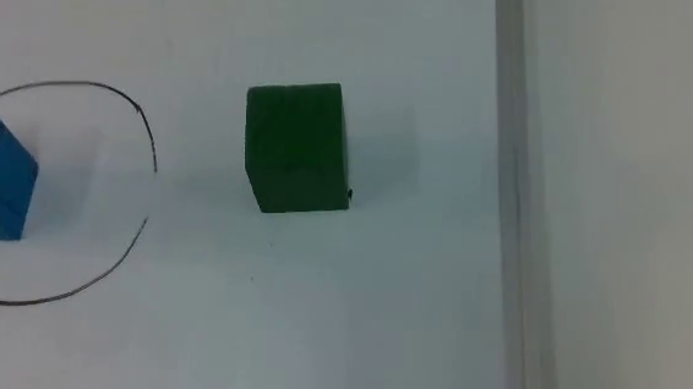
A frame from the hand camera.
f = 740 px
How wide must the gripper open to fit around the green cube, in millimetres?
49 millimetres
